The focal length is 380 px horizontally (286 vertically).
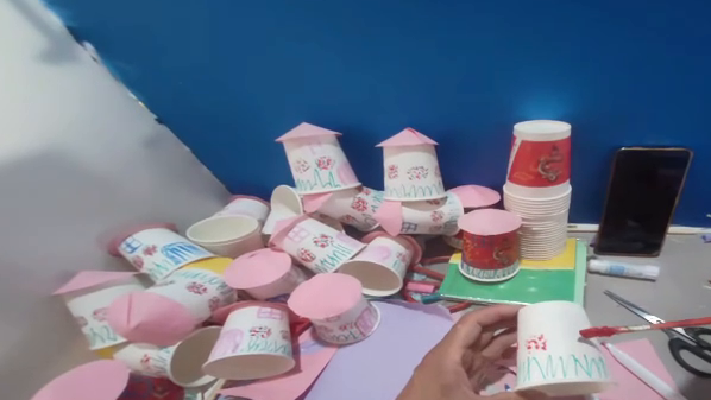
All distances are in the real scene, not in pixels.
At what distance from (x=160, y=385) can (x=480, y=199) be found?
1.208 ft

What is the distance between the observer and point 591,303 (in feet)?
1.098

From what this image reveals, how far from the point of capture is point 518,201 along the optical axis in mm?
382

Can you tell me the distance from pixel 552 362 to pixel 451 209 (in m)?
0.250

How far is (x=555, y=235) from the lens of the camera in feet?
1.262

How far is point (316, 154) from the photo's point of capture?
1.392ft

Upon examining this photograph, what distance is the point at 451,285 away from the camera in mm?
404

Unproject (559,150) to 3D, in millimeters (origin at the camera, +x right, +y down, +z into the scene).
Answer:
(185, -67, 334)

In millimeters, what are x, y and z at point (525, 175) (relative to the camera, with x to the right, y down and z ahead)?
(161, -36, 354)

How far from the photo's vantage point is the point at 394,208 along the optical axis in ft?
1.340

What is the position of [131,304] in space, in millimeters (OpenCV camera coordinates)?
(-171, 114, 357)

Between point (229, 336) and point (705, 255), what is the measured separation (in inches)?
20.27

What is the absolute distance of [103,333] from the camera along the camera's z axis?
15.68 inches

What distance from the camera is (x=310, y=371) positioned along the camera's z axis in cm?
36.0

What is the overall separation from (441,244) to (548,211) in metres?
0.153

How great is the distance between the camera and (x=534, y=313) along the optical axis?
23.8 centimetres
